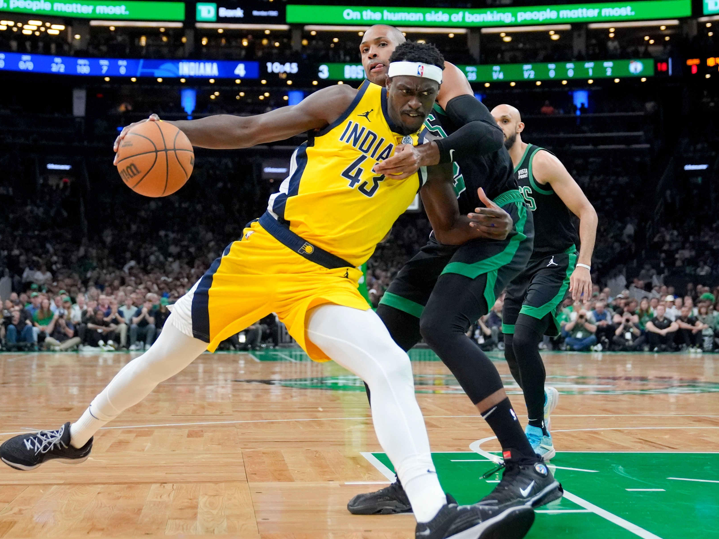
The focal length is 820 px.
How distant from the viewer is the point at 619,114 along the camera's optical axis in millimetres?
34225

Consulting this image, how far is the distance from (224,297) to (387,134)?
33.8 inches

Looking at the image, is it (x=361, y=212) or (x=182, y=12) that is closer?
(x=361, y=212)

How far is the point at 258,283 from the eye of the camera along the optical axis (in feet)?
9.98

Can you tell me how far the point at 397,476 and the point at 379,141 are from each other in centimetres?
124

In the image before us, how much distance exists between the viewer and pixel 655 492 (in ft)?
11.9

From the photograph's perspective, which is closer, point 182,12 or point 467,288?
point 467,288

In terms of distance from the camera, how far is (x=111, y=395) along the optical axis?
3.32 m

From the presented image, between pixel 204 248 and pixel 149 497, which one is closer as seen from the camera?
pixel 149 497

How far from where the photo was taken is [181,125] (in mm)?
3067

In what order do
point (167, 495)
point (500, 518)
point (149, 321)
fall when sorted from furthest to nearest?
point (149, 321)
point (167, 495)
point (500, 518)

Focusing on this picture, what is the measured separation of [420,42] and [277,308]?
1.16 meters

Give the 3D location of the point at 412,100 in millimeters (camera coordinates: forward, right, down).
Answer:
(2982, 191, -610)

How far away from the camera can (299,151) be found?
10.6ft

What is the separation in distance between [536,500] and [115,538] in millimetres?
1581

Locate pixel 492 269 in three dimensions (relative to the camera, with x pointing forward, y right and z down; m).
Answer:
(3.55, 0.57, 0.00)

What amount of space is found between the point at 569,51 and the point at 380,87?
35565mm

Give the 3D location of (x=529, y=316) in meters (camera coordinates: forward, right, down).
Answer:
(4.54, 0.94, 0.26)

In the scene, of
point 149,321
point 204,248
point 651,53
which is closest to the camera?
point 149,321

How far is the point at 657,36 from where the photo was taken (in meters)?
37.0

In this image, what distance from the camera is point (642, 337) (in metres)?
18.1

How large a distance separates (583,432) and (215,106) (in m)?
30.7

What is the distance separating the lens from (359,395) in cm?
820
